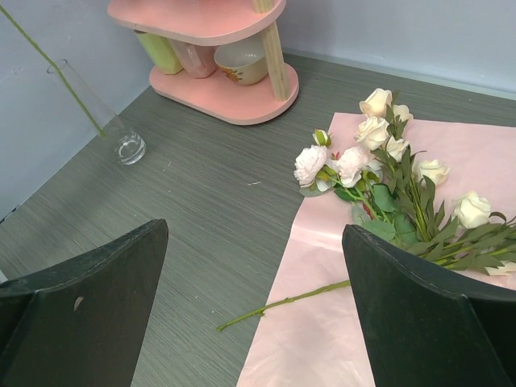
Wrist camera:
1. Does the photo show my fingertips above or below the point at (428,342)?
above
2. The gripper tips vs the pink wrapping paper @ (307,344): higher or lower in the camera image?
higher
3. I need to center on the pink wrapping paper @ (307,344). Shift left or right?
right
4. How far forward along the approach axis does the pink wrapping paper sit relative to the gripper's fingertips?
roughly 21 millimeters
